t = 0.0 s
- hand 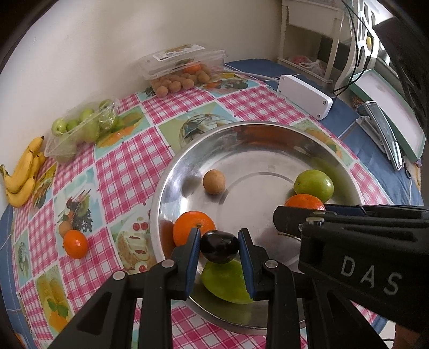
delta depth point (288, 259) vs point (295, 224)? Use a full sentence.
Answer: The offset in depth of point (288, 259) relative to point (295, 224) is 5.6 cm.
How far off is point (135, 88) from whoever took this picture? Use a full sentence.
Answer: The distance between the camera and point (135, 88) comes out to 32.9 cm.
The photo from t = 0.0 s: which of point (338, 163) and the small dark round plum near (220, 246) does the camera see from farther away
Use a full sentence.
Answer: Seen from the camera, of point (338, 163) and the small dark round plum near (220, 246) the further one is point (338, 163).
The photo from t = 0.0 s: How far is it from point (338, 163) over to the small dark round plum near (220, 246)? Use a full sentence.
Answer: Going straight from point (338, 163) to the small dark round plum near (220, 246) covers 17.6 cm.
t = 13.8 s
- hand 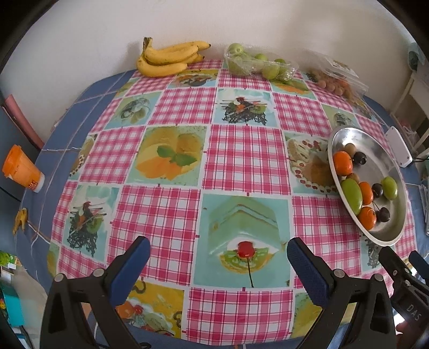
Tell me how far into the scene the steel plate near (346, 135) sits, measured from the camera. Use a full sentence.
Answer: From where the picture was taken, the steel plate near (346, 135) is about 23.6 cm away.
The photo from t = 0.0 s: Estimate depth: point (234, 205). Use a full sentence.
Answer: Seen from the camera, point (234, 205) lies at a depth of 18.1 cm.
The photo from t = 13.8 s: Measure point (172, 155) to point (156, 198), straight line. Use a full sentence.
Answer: Taking depth into account, point (172, 155) and point (156, 198) are 7.3 cm apart.
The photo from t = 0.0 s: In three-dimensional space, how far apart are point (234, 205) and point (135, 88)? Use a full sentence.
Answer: Point (135, 88) lies at a distance from point (234, 205) of about 39.1 cm.
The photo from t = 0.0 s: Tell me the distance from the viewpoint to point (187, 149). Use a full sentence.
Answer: The distance between the camera and point (187, 149) comes out to 17.8 cm.
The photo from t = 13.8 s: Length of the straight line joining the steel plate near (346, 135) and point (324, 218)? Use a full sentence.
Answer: The straight-line distance between the steel plate near (346, 135) and point (324, 218) is 18.1 cm.
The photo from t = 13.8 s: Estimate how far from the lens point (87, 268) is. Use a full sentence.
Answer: In camera coordinates, point (87, 268) has a depth of 16.8 cm.
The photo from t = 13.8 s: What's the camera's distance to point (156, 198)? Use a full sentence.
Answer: Point (156, 198) is at a depth of 21.5 cm.
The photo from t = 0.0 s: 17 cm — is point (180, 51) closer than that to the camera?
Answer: no
